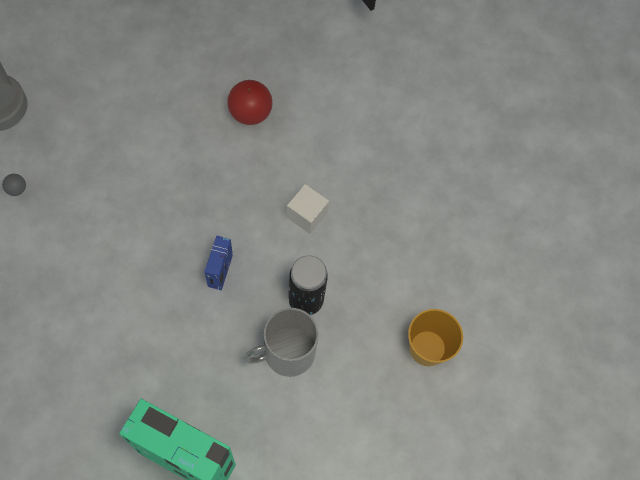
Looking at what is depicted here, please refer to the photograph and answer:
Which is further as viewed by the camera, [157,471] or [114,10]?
[114,10]

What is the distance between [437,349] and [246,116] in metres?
0.54

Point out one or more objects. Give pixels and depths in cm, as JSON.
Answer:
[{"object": "mug", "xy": [287, 342], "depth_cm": 145.9}, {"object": "box", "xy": [176, 444], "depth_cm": 119.7}]

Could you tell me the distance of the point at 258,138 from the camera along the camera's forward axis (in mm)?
1607

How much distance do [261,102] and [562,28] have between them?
645mm

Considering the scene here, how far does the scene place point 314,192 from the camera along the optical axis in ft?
4.96

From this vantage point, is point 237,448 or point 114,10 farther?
point 114,10

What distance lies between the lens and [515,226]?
156.5 centimetres

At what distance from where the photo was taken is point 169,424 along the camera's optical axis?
120.7 centimetres

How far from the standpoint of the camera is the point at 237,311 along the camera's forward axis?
148.0 centimetres

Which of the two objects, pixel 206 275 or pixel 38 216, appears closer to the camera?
pixel 206 275

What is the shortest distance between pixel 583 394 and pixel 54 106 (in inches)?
42.71

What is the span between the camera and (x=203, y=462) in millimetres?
1190

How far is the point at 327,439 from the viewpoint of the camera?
1.41 m

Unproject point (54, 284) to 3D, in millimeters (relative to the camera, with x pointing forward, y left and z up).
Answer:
(1482, 458, -77)

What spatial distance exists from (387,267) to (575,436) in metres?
0.42

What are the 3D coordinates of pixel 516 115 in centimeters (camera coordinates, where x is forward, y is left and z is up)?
(165.2, -37.8, 23.9)

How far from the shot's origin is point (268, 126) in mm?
1617
